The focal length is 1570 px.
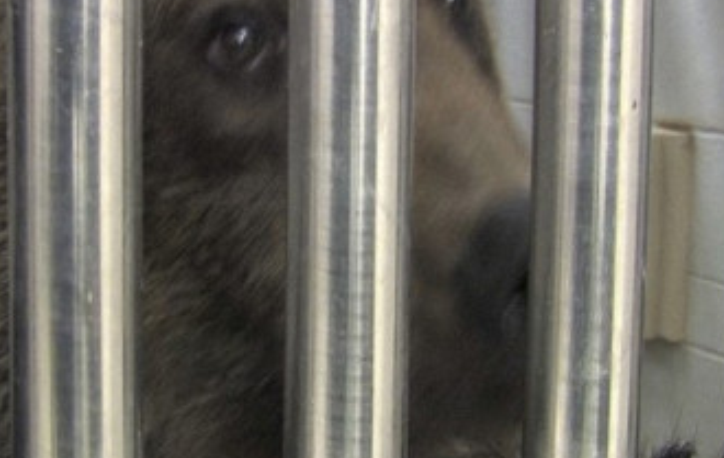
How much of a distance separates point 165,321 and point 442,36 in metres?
0.37

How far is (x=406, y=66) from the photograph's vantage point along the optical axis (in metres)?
0.76

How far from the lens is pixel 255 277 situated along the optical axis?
1.38 metres

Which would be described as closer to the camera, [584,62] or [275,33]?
[584,62]

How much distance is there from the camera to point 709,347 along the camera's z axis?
94.0 inches

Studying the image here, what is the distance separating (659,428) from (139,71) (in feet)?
6.31

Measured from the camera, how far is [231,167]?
1.40 metres

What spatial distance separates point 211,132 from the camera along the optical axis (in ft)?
4.63

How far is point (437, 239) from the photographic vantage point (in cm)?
121

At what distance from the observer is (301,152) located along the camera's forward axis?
2.49ft

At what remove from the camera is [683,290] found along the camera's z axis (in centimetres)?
245

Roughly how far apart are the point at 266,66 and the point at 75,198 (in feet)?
2.34

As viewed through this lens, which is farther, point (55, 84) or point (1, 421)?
point (1, 421)

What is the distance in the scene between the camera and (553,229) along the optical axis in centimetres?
82

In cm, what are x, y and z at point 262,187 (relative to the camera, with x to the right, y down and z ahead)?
(-9, -4, 138)

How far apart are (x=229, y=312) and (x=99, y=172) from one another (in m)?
0.71

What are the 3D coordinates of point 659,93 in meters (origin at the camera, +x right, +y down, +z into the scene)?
(0.47, -0.22, 2.53)

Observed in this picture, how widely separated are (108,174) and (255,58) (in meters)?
0.71

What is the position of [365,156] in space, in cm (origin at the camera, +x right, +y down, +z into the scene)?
(0, -3, 75)

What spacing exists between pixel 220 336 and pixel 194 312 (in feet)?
0.11

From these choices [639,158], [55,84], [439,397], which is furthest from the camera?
[439,397]

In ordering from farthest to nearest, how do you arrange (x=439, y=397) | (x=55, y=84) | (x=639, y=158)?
(x=439, y=397), (x=639, y=158), (x=55, y=84)
